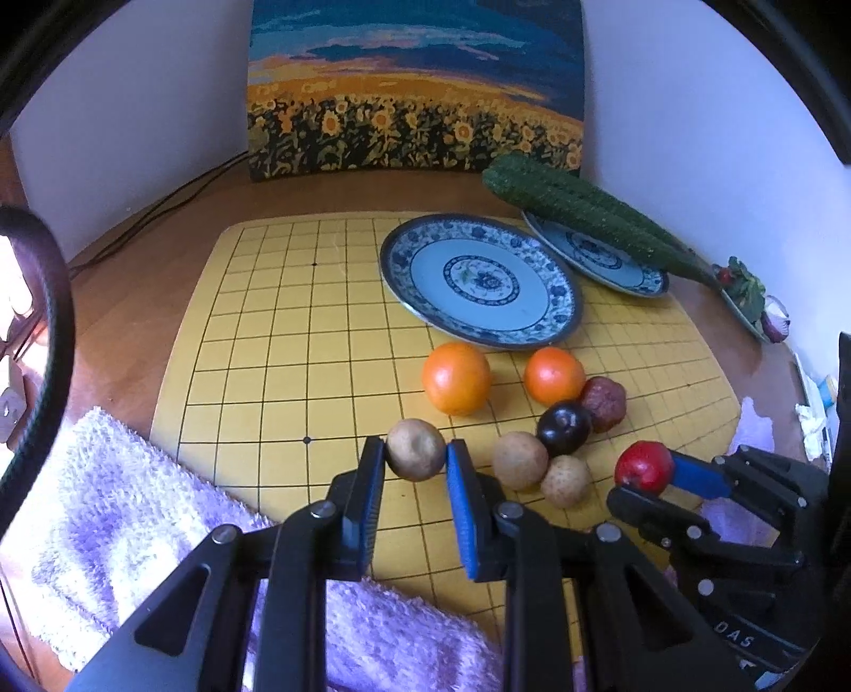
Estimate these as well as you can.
Question: depth check: the small brown fruit at (415, 449) vs the wooden table at (138, 277), which is farther
Answer: The more distant is the wooden table.

Question: How wide do my fingers need to spread to hold the small brown fruit at (415, 449)?
Answer: Around 2.1 centimetres across.

Question: Guess how far the sunflower painting at (414, 91) is from the lens.
Answer: Roughly 29.8 centimetres.

Question: How far is the sunflower painting at (414, 91) away from the wooden table at (138, 277)?
Answer: Close to 36.8 centimetres.

